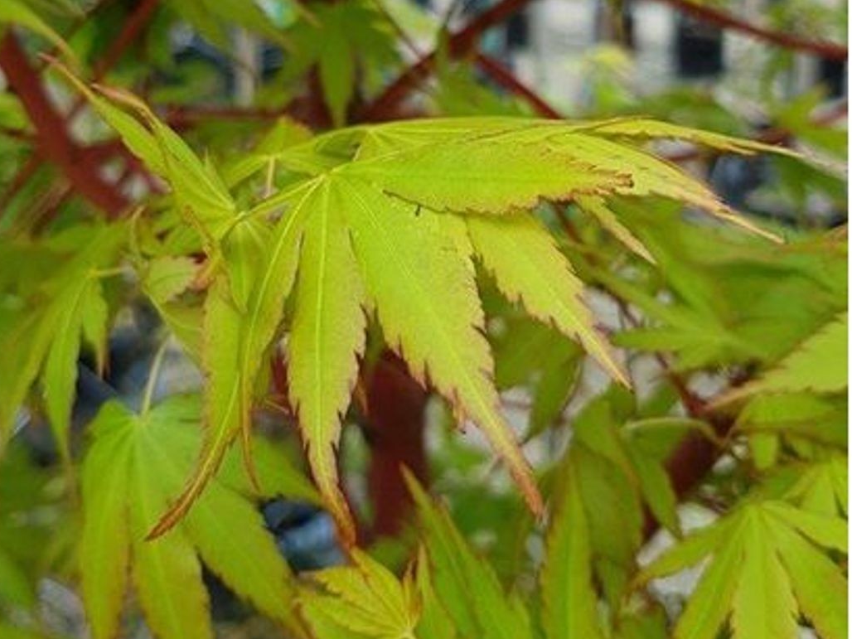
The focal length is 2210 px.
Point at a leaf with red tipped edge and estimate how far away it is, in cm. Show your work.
Pixel: (326, 346)
Edge pixels: (326, 182), (345, 543)
Apparent span = √((345 - 326)² + (543 - 182)²) = 361 px
Physical span ≈ 5.8 cm
Distance from the camera = focal length × physical span / apparent span = 2210 × 5.8 / 361 = 35.5 cm
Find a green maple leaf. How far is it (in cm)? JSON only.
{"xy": [172, 557], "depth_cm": 40.4}
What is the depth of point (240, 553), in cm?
41.0
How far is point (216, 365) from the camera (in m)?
0.359
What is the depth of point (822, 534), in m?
0.412
